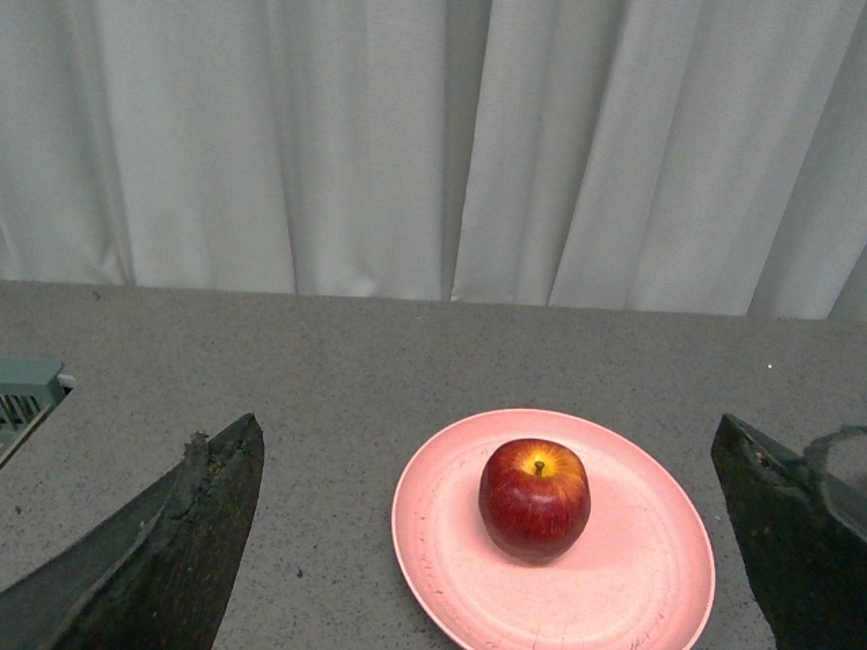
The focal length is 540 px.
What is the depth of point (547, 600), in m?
0.362
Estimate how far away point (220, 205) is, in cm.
63.4
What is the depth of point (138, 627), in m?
0.065
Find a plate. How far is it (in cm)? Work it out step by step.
Position in the image: (637, 569)
Edge pixels: (392, 529), (705, 529)
Apparent span = 705 - 392 = 313 px
True span: about 22.6 cm
Depth = focal length * true span / apparent span = 540 * 22.6 / 313 = 39.0 cm
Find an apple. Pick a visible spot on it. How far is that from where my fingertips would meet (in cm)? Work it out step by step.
Where the fingertips would meet: at (487, 431), depth: about 10.2 cm
Apple: at (533, 499), depth: about 34.8 cm
Forward = object depth - fingertip depth = 34.8 - 10.2 = 24.6 cm
Right of the fingertips: about 5.4 cm
Down from the fingertips: about 8.8 cm
Straight-line distance = sqrt(forward^2 + right^2 + down^2) = sqrt(24.6^2 + 5.4^2 + 8.8^2) = 26.7 cm
